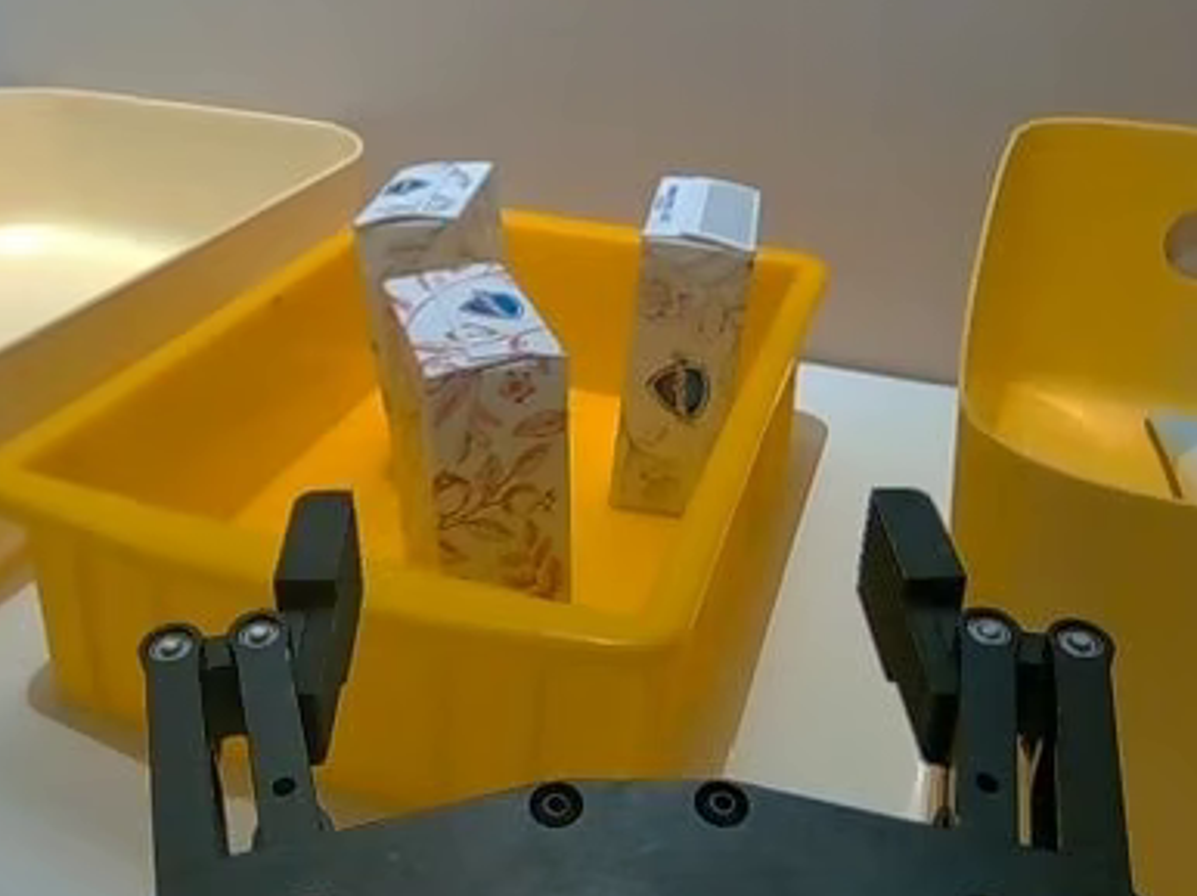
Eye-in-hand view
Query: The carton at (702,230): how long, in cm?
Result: 11.2 centimetres.
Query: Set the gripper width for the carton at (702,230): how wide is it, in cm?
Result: 3.3 centimetres.
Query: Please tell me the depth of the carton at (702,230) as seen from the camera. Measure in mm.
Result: 376 millimetres.
